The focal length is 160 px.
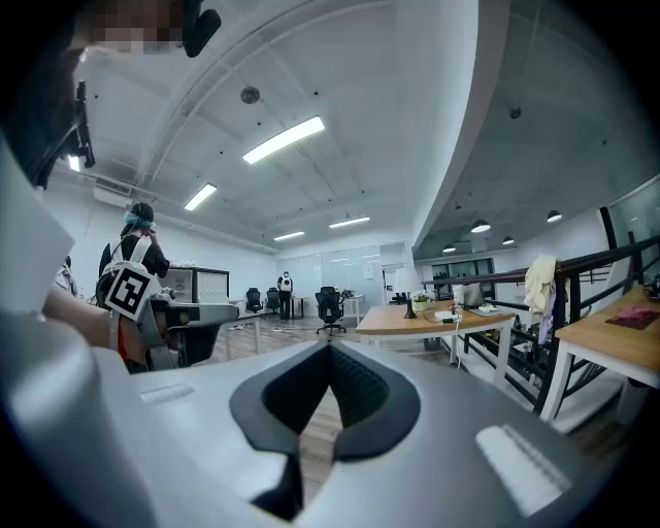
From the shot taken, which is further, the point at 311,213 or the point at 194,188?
the point at 311,213

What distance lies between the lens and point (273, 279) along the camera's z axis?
21.549 feet

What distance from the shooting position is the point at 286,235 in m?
5.26

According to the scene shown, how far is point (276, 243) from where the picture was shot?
6371 mm

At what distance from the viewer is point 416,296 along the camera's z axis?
1.23 metres

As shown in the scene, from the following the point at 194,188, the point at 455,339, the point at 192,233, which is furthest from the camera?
the point at 192,233

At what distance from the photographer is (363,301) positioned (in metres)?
4.99

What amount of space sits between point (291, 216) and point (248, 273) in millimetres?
2693

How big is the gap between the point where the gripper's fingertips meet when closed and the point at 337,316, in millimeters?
3327

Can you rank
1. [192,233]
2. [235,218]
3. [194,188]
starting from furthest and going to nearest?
1. [235,218]
2. [192,233]
3. [194,188]

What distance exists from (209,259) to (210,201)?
5.835 feet

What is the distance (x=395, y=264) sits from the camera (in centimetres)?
504.9

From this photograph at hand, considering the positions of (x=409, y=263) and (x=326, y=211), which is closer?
(x=409, y=263)

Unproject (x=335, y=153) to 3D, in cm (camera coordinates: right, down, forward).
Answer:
(11.5, -236.4, 290.2)

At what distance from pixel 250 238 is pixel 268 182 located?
7.611 ft

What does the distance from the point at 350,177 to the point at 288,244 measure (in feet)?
12.53

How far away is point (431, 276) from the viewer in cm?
585.7

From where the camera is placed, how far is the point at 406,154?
2663 millimetres

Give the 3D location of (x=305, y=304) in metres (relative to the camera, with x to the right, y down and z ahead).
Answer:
(-0.910, 1.512, 5.642)

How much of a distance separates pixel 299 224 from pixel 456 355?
5981 millimetres

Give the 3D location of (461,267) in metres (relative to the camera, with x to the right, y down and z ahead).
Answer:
(5.540, 0.147, 5.438)

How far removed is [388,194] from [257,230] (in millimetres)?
4729

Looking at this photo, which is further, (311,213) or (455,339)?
(311,213)

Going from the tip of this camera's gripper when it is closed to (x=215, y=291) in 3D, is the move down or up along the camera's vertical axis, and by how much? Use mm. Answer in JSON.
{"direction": "down", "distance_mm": 216}

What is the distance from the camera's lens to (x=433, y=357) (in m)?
1.67

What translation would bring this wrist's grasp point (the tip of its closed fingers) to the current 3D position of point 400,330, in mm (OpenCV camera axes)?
(419, 337, 721)

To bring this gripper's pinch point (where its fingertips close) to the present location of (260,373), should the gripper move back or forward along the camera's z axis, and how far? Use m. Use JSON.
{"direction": "back", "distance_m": 0.050}
